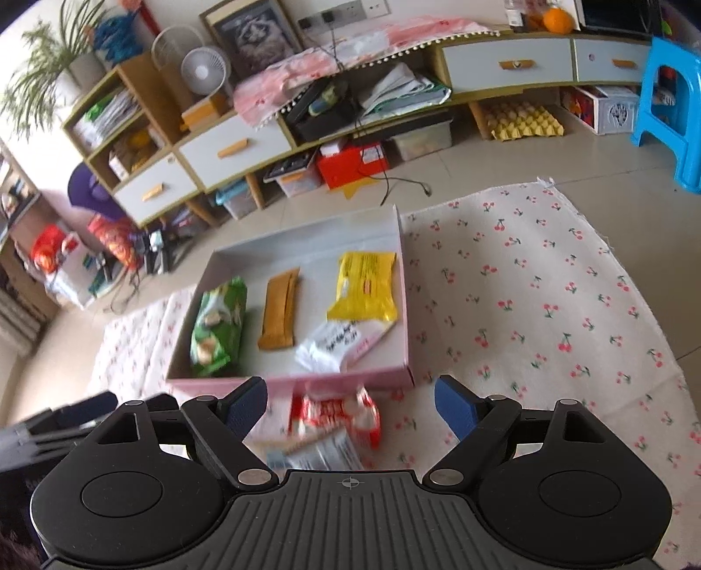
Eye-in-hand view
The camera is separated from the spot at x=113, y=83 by 69.9cm.
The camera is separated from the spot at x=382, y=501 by 5.1cm.
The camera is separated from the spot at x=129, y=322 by 47.9cm.
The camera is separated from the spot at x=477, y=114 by 90.6cm.
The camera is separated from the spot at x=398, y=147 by 100.8cm.
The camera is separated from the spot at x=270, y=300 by 36.0cm.
